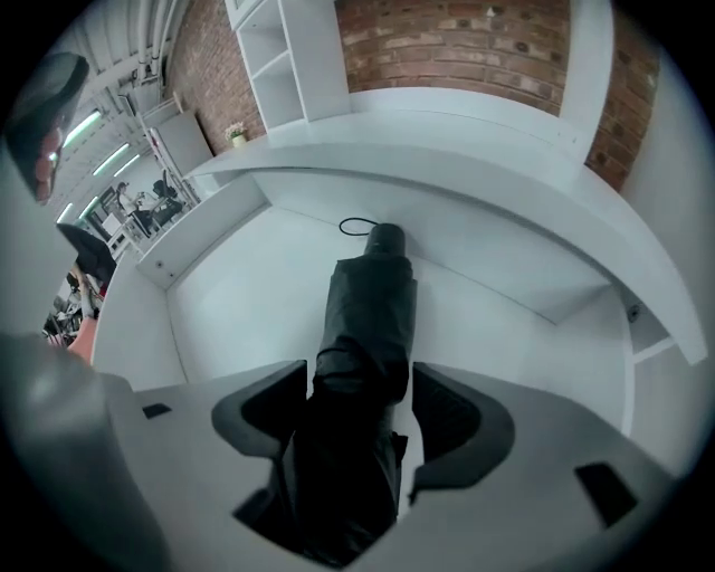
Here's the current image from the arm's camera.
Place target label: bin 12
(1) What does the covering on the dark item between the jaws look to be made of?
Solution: Black fabric
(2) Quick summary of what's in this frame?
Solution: A gripper's jaws are on either side of a black folded umbrella in an open white drawer, with shelving, a brick wall and an office area in the background.
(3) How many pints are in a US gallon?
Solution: 8 pints
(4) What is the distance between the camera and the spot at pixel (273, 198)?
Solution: 0.296 m.
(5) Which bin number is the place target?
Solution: The place target is bin 12.
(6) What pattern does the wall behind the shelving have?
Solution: It has rows of reddish-brown bricks with visible mortar lines.
